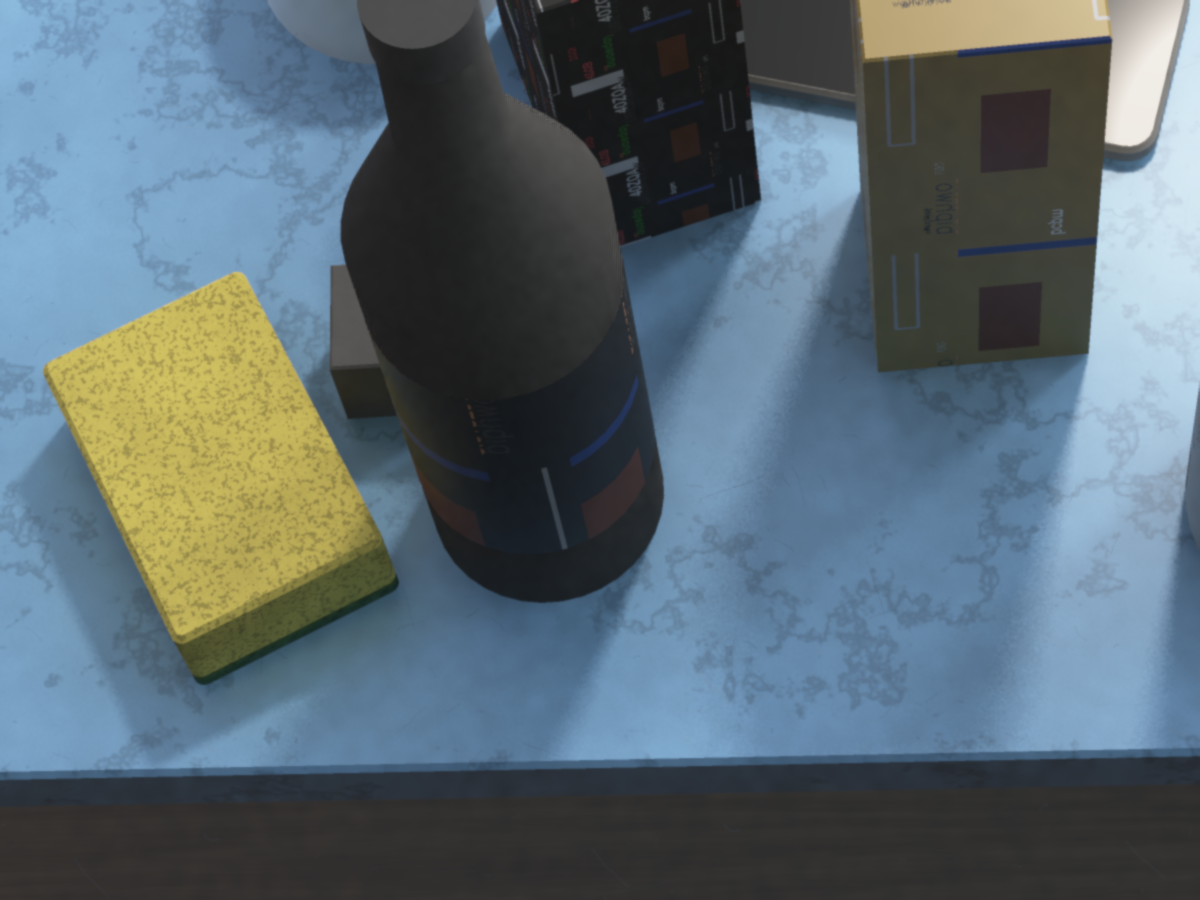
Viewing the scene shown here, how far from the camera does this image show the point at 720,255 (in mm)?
1156

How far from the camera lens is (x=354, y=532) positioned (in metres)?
1.08

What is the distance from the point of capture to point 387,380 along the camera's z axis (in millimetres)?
1007

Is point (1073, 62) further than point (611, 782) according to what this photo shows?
No

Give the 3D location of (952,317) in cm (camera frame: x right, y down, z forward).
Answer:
(11.2, -4.2, 109.9)

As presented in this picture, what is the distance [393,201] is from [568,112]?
0.546 feet

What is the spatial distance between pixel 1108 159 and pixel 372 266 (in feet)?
1.05

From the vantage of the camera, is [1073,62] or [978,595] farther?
[978,595]

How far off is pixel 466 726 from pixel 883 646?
13.4cm

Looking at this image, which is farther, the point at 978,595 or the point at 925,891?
the point at 925,891

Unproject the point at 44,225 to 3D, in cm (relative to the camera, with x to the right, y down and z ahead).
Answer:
(-19.1, -7.7, 118.6)

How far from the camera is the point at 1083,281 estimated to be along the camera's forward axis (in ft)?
3.55

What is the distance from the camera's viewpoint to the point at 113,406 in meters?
1.11

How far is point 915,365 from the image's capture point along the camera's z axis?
1.13m

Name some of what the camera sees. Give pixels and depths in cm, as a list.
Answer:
- box (980, 175): 101.7 cm
- bottle (500, 315): 93.6 cm

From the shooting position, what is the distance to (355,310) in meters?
1.12

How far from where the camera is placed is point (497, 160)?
2.973 feet

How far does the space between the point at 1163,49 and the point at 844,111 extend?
4.30 inches
